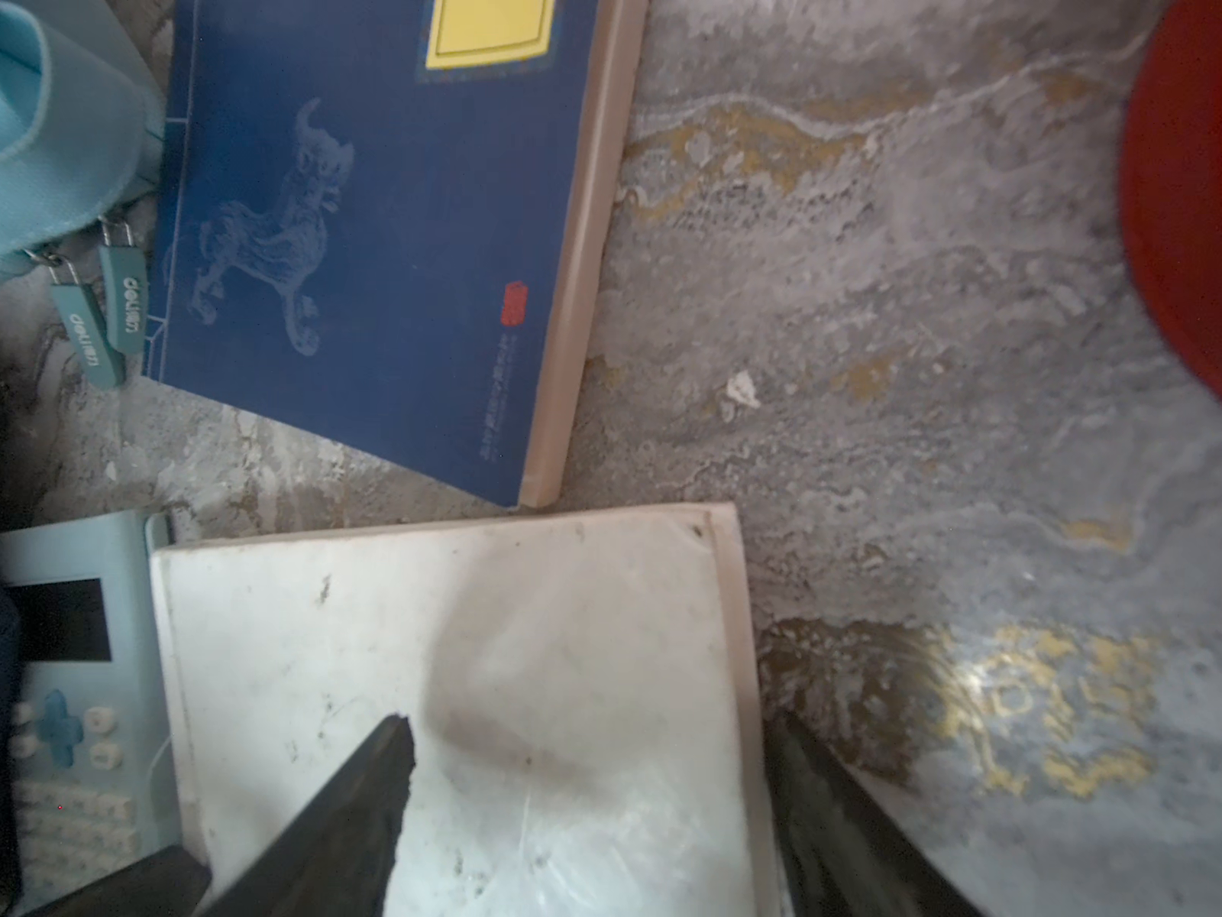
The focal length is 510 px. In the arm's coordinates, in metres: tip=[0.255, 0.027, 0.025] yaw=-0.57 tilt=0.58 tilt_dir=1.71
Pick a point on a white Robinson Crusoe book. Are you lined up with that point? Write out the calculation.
White Robinson Crusoe book: pixel (482, 675)
Going straight down, the gripper lands at: (580, 741)
Gap right in the picture ~ -0.019 m
Gap up in the picture ~ 0.011 m
Picture right, in the arm's axes = (cos(yaw), sin(yaw)) = (cos(-0.57), sin(-0.57)) = (0.842, -0.540)
Picture up, in the arm's axes = (-sin(yaw), cos(yaw)) = (0.540, 0.842)
Move = gap right * picture right + gap up * picture up = -0.019 * (0.842, -0.540) + 0.011 * (0.540, 0.842) = (-0.010, 0.020) m
Goal = tip + move = (0.255, 0.027) + (-0.010, 0.020) = (0.245, 0.047) m
Distance to move = sqrt((-0.010)**2 + 0.020**2) = 0.022 m
Lined up (within 0.02 m)? 0.022 >= 0.02, so no
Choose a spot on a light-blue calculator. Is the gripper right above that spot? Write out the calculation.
Light-blue calculator: pixel (87, 675)
Going straight down, the gripper lands at: (580, 741)
Gap right in the picture ~ -0.157 m
Gap up in the picture ~ -0.015 m, ignoring height (the point only appears above the landing spot because of the viewpoint)
Picture right, in the arm's axes = (cos(yaw), sin(yaw)) = (cos(-0.57), sin(-0.57)) = (0.842, -0.540)
Picture up, in the arm's axes = (-sin(yaw), cos(yaw)) = (0.540, 0.842)
Move = gap right * picture right + gap up * picture up = -0.157 * (0.842, -0.540) + (-0.015) * (0.540, 0.842) = (-0.140, 0.072) m
Goal = tip + move = (0.255, 0.027) + (-0.140, 0.072) = (0.115, 0.099) m
Distance to move = sqrt((-0.140)**2 + 0.072**2) = 0.157 m
Lined up (within 0.02 m)? 0.157 >= 0.02, so no
